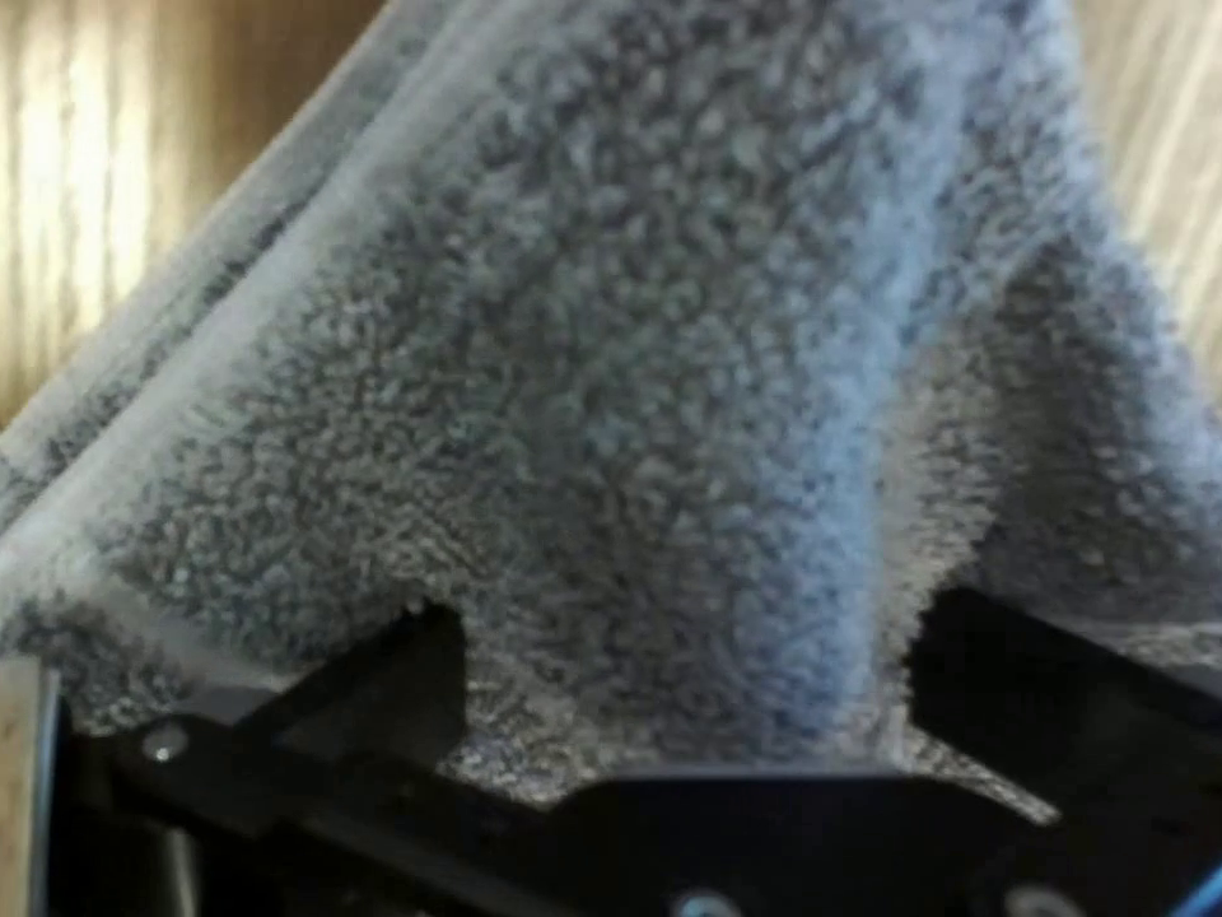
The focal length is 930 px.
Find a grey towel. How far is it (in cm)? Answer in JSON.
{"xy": [652, 352], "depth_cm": 10.0}
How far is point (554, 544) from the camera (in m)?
0.117
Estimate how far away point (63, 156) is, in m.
0.113
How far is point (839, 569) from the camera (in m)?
0.113
